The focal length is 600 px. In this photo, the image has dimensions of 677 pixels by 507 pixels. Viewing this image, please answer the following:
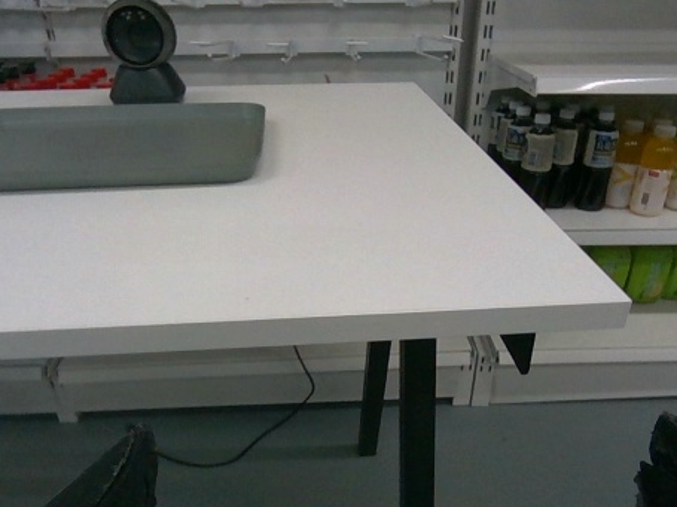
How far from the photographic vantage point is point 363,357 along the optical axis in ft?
4.24

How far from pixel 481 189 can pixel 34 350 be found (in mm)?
385

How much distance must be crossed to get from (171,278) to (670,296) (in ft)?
4.75

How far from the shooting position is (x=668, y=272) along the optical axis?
1456 millimetres

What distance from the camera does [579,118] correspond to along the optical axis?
1316mm

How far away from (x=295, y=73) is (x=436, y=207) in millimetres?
1022

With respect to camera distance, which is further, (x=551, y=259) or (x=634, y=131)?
(x=634, y=131)

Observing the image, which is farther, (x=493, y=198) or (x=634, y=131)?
(x=634, y=131)

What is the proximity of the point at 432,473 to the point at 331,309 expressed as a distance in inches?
15.53

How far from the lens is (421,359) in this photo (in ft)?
2.11

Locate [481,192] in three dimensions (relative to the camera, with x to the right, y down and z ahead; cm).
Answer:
(12.8, -5.4, 53.8)

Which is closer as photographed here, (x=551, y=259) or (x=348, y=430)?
(x=551, y=259)

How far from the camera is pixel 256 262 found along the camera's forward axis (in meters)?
0.42

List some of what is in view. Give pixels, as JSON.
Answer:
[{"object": "silver tray", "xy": [73, 144]}]

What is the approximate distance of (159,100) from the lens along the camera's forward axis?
0.84m

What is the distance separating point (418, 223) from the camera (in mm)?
478

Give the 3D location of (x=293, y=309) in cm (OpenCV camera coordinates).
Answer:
(-2.7, 3.5, 36.4)

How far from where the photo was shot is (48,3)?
1.33 meters
